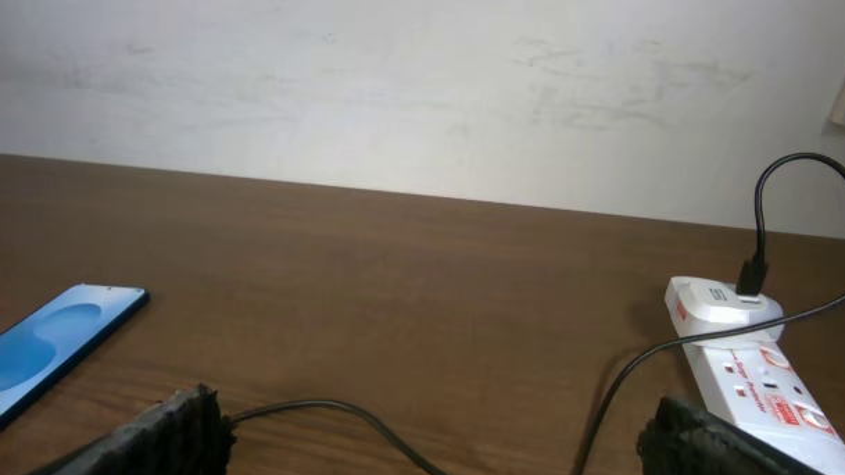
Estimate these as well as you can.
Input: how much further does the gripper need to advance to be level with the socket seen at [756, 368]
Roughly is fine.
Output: approximately 18 cm
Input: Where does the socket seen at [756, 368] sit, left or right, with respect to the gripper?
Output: right
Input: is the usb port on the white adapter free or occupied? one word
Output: occupied
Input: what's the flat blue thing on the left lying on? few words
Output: a brown wooden surface
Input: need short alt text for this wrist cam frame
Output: Power strip and black cable on brown tabletop
